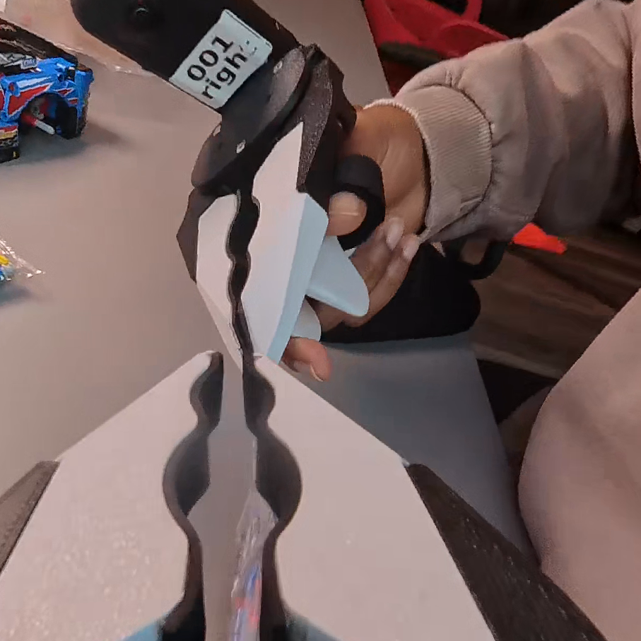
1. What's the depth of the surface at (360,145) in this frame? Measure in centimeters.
approximately 27.9 cm
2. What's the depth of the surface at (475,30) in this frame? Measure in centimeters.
approximately 104.9 cm
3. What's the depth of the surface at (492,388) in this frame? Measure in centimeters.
approximately 44.9 cm
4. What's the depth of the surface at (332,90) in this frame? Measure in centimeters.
approximately 22.9 cm
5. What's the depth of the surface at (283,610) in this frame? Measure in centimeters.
approximately 6.7 cm
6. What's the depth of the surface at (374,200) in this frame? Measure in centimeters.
approximately 23.4 cm
